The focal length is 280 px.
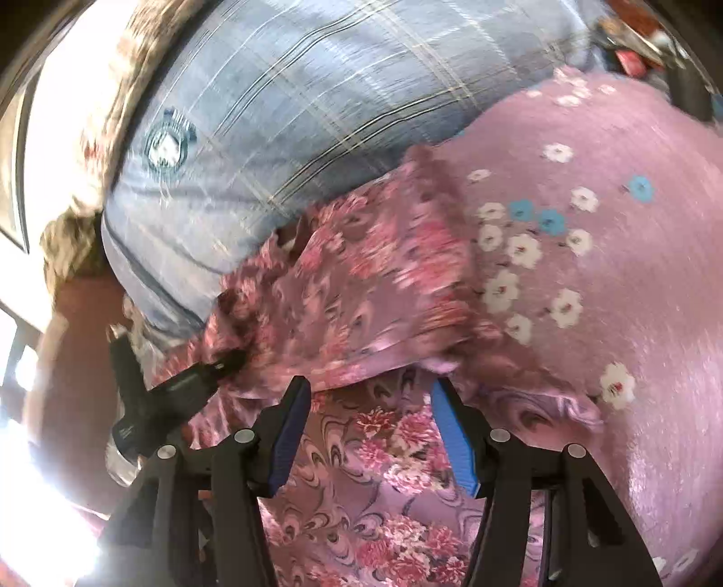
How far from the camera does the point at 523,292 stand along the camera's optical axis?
0.136 meters

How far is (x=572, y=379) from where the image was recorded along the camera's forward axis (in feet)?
0.342

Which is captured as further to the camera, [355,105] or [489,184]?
[355,105]

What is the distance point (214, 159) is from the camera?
0.339 metres

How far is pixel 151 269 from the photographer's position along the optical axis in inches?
20.11

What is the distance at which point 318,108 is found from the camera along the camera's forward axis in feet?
0.929

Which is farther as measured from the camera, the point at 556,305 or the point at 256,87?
the point at 256,87

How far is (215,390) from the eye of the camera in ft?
0.695

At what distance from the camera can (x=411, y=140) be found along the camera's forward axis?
30.5cm

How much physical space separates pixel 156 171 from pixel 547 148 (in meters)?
0.577

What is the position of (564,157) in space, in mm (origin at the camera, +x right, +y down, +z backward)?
(145, -110, -142)

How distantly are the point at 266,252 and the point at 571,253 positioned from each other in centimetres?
35.5

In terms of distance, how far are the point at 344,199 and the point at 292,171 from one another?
0.115 metres

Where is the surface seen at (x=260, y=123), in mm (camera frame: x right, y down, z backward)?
(-145, -254, -300)

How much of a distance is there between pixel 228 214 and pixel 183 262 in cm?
18.3

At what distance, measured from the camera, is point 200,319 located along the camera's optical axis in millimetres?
588

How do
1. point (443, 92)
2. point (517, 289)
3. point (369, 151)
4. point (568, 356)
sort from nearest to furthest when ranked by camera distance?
point (568, 356), point (517, 289), point (443, 92), point (369, 151)
